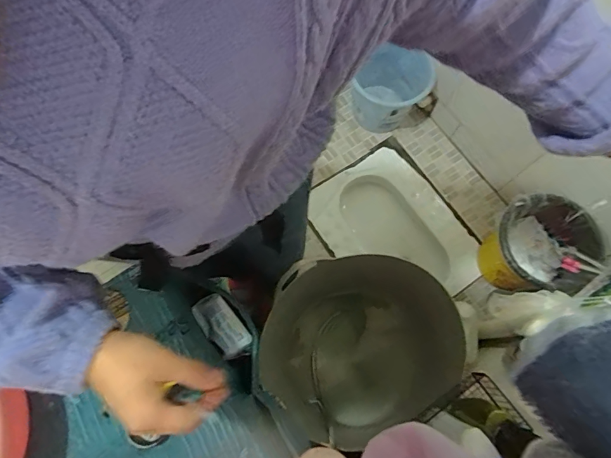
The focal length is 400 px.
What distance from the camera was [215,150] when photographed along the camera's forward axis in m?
0.204

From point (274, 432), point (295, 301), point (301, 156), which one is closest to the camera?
point (301, 156)

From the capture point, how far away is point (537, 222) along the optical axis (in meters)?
1.144

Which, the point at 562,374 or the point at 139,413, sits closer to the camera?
the point at 562,374

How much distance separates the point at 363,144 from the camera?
1.348m

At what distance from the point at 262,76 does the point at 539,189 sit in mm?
1151

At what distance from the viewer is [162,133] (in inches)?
7.31

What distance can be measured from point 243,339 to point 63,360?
38.7cm

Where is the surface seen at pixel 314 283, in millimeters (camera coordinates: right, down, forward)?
(25, 157, 1163)

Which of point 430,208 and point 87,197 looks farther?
point 430,208

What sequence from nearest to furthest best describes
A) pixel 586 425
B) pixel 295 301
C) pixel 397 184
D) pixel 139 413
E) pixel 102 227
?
pixel 586 425 → pixel 102 227 → pixel 139 413 → pixel 295 301 → pixel 397 184

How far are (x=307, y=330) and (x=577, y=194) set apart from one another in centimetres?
79.9

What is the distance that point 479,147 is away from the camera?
126.5 centimetres

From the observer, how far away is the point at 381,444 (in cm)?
32.0

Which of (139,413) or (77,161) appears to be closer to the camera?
(77,161)

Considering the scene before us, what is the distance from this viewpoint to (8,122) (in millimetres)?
174

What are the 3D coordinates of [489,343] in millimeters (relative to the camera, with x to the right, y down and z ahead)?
(463, 288, 1015)

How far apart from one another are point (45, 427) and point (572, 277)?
1.148 m

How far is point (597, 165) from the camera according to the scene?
95.1cm

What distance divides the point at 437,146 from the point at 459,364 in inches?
29.10

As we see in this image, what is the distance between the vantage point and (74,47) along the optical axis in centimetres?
16.4

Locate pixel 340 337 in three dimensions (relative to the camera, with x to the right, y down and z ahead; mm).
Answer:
(99, 309, 1154)

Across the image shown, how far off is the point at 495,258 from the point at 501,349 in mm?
334
